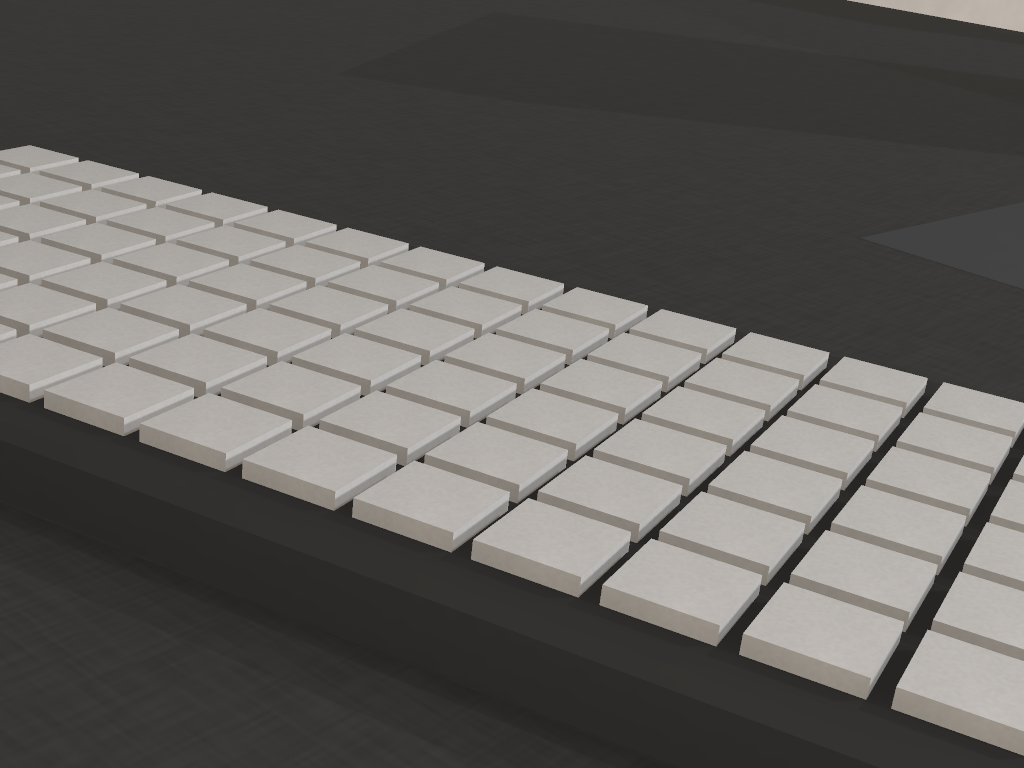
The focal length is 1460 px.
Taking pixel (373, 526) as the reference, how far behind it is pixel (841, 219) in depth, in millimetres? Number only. 252
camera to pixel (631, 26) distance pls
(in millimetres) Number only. 827
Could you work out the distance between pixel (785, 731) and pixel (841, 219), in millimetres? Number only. 307
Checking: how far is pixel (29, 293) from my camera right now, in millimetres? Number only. 264
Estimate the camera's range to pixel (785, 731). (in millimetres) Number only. 168
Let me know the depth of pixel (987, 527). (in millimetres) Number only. 214
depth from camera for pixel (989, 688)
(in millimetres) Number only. 173
